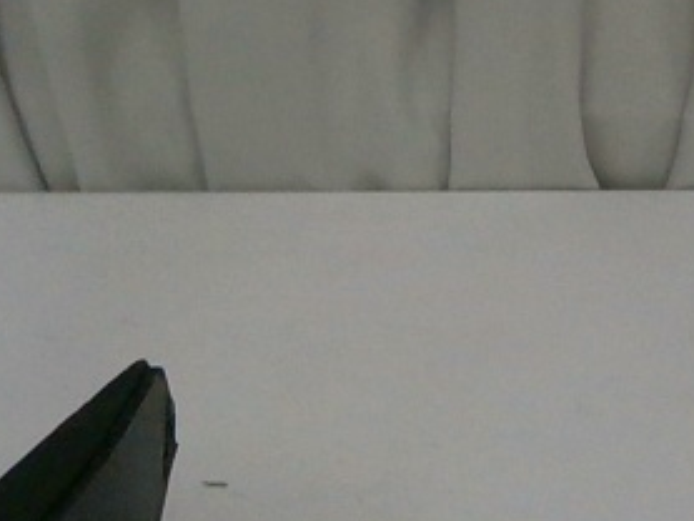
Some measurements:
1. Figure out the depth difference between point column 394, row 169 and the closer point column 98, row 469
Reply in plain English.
From the camera, point column 394, row 169 is more distant than point column 98, row 469 by 0.494 m.
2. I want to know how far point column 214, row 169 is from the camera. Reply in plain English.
Measured from the camera, point column 214, row 169 is 0.595 m away.
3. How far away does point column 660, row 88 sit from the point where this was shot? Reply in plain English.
The distance between the lens and point column 660, row 88 is 0.529 m.
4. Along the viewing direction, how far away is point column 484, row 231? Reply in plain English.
Measured from the camera, point column 484, row 231 is 0.561 m away.
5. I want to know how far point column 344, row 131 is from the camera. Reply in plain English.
The camera is separated from point column 344, row 131 by 0.566 m.
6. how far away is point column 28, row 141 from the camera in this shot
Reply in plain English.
Seen from the camera, point column 28, row 141 lies at a depth of 0.605 m.
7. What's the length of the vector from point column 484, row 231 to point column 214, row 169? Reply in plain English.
The estimated distance from point column 214, row 169 to point column 484, row 231 is 0.163 m.
